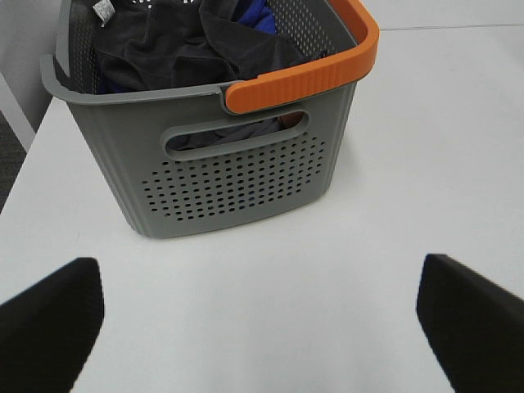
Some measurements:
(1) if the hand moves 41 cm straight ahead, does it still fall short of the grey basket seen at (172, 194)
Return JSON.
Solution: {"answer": false}
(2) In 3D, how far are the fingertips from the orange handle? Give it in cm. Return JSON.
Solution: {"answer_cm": 19.9}
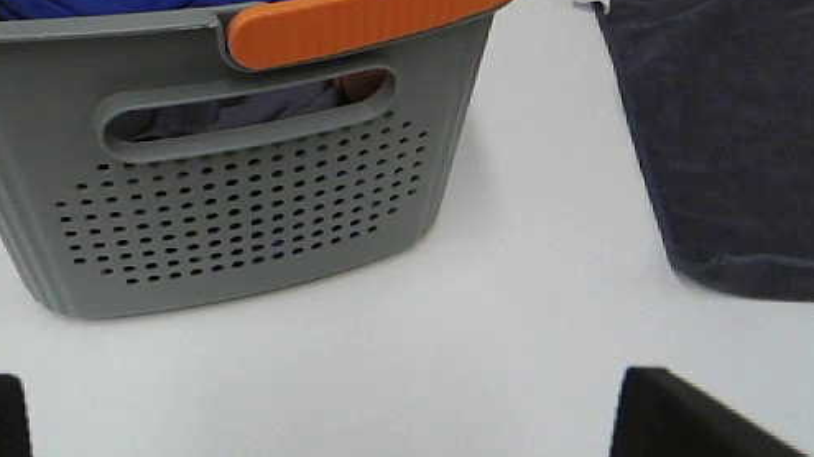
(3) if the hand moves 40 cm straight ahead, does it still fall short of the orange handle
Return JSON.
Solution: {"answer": false}
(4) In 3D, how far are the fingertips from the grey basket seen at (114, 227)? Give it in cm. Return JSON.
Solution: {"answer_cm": 25.6}
